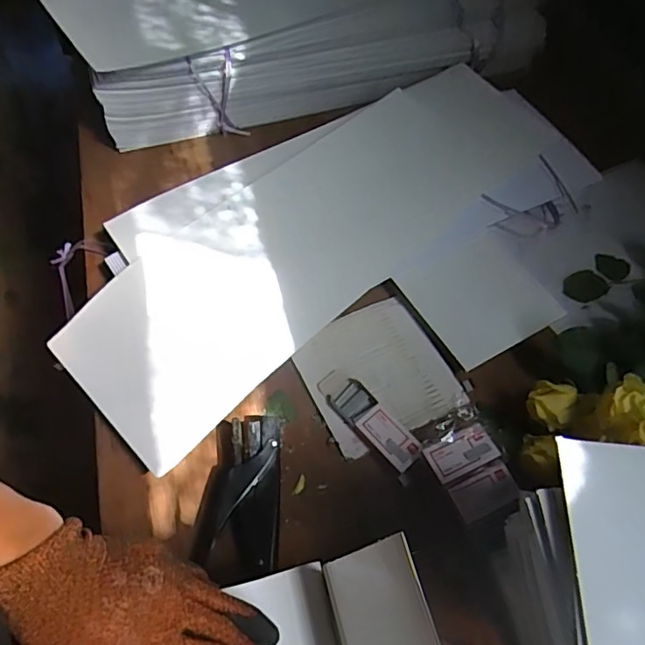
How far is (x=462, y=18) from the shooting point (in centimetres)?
82.1

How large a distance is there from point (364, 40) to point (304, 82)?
0.122m

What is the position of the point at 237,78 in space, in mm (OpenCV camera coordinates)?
(-121, -345, 750)

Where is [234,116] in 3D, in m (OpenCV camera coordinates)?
(-0.131, -0.304, 0.782)

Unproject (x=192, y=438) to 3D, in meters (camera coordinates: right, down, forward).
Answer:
(-0.128, 0.115, 0.510)

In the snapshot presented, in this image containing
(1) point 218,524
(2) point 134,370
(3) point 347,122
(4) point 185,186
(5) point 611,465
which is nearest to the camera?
(5) point 611,465

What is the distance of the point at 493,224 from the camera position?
2.267 ft

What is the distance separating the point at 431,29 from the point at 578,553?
81.0 cm

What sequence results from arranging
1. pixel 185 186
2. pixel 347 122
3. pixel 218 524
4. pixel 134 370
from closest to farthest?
pixel 218 524 < pixel 134 370 < pixel 185 186 < pixel 347 122

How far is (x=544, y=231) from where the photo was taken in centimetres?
70.6

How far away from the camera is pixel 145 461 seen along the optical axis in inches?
20.01

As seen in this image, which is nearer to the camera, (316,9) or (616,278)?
(616,278)

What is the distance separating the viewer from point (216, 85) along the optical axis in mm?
744

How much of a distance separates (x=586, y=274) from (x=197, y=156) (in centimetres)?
55.7

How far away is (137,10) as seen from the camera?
795 millimetres

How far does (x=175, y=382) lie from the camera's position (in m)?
0.545

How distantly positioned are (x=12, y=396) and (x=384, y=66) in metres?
1.422

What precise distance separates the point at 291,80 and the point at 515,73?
0.402 metres

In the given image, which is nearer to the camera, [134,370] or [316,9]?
[134,370]

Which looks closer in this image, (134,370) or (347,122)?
(134,370)

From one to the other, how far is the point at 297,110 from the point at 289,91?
31mm

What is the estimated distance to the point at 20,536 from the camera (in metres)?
0.283

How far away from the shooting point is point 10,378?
5.199ft
